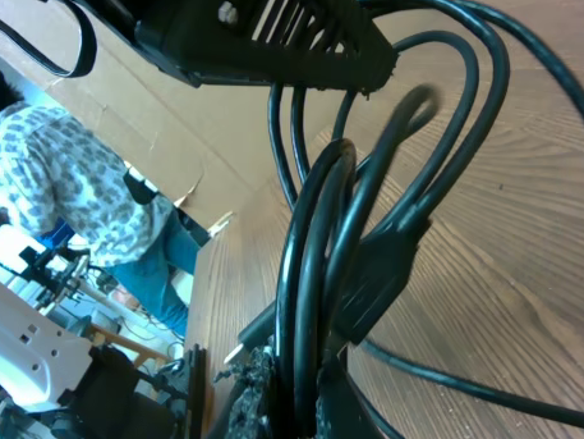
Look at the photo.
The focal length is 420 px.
Query: What's nearer the camera in this picture, point (216,391) or point (21,213)?
Result: Point (216,391).
Query: So how far away from us is point (156,314) in this picture? (Unit: m)
Result: 1.90 meters.
Query: Quick check: how far is point (156,314) from point (183,259)? (Unit: m)
Result: 0.28 meters.
Query: In this image, is point (183,259) over 3 meters away from the camera?
Result: No.
